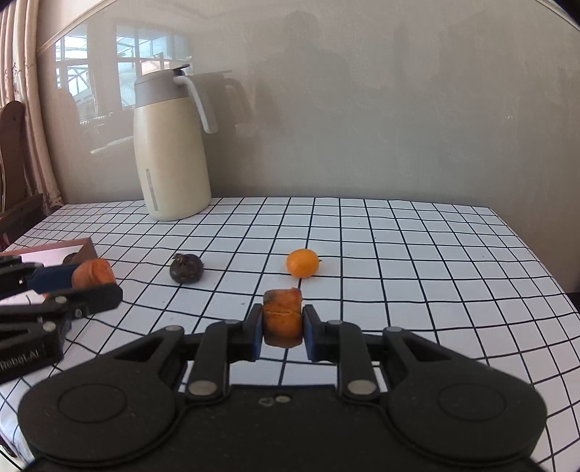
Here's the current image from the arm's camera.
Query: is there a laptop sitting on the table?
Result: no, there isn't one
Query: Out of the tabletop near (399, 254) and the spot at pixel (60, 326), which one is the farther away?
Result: tabletop near (399, 254)
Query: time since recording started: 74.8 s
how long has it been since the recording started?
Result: it's been 74.8 s since the recording started.
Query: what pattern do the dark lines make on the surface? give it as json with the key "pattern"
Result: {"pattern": "grid"}
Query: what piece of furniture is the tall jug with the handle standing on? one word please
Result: table
